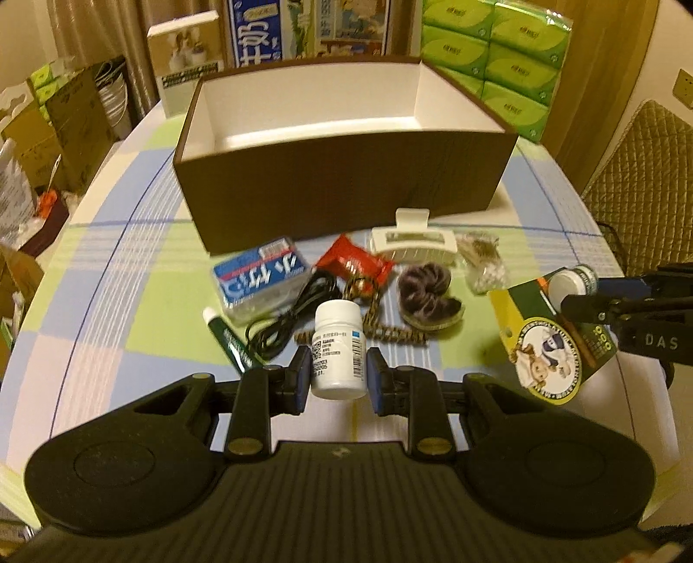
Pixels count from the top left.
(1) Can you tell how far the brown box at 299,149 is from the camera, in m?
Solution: 0.252 m
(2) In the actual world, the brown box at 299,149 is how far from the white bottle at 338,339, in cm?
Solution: 17.3 cm
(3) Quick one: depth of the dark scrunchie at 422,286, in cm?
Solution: 27.4 cm
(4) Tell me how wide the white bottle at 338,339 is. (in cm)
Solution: 2.4 cm
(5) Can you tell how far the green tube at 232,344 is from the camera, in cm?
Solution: 26.2 cm
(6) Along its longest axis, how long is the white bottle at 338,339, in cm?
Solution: 4.8 cm
